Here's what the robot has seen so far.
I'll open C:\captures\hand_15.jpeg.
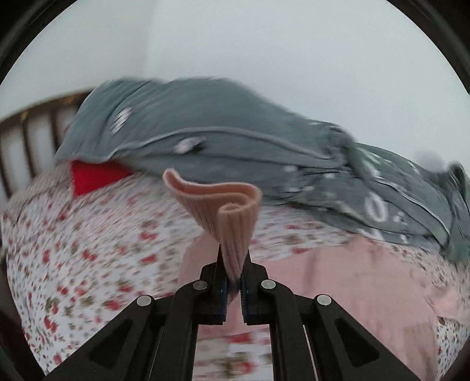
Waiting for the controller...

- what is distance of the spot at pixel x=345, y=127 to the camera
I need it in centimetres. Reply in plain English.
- Approximately 57.7 centimetres.
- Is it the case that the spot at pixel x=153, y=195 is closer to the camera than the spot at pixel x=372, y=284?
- no
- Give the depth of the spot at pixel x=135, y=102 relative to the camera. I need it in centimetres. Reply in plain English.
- Approximately 42.7 centimetres.
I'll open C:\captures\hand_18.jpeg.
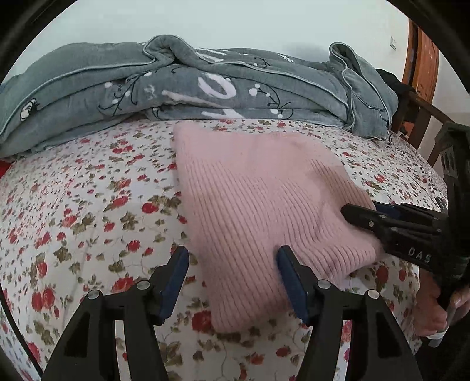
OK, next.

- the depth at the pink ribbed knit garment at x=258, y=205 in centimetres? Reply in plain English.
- 14.0 centimetres or so.
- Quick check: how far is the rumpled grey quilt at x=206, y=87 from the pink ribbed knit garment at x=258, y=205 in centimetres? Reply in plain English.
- Estimated: 34.8 centimetres.
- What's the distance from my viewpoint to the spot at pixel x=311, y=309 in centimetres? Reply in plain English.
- Its depth is about 6.3 centimetres.
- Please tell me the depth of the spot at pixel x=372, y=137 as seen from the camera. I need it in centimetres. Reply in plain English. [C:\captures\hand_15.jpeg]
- Roughly 55.2 centimetres from the viewpoint.
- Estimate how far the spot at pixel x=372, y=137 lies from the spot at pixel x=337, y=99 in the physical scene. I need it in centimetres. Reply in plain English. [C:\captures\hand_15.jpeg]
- Approximately 22.0 centimetres.
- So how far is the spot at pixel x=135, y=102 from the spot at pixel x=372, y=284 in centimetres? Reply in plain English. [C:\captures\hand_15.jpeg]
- About 77.2 centimetres apart.
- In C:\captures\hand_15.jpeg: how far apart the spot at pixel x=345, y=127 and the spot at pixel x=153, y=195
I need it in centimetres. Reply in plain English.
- My estimate is 74.9 centimetres.
